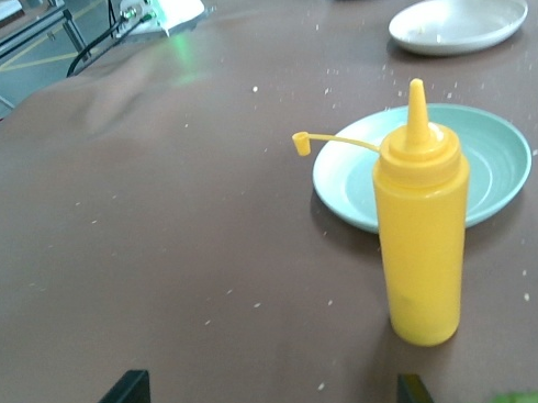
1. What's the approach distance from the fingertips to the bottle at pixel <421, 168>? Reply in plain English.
Ignoring sideways offset, the bottle at pixel <421, 168> is ahead of the fingertips along the tool axis by 39mm.
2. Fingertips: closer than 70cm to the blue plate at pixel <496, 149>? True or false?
true
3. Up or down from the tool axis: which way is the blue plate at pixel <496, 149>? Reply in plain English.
In the gripper's frame, the vertical direction toward the blue plate at pixel <496, 149> is up.
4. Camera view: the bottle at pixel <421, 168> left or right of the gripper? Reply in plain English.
Aligning the TCP with the bottle at pixel <421, 168> requires a shift to the right.
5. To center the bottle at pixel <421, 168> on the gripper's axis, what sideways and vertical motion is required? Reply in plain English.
In gripper coordinates, pointing the fingers straight at the bottle at pixel <421, 168> calls for a shift of 64mm to the right and 83mm up.
